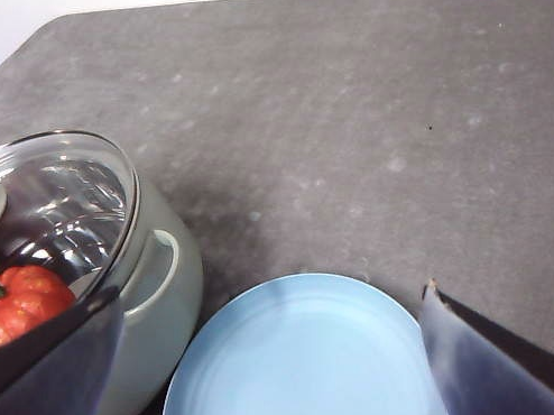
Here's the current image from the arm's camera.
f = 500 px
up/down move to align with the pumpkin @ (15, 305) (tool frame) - Down by 13 centimeters.
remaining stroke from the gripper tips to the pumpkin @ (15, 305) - 20 centimeters.
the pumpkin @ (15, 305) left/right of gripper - Left.
